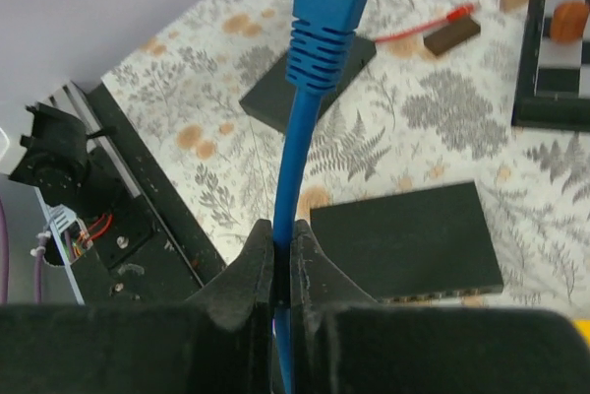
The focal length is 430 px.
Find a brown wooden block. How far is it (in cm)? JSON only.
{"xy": [568, 20], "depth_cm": 39.7}
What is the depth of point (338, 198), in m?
0.46
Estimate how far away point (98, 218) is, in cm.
53.5
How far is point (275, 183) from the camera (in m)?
0.49
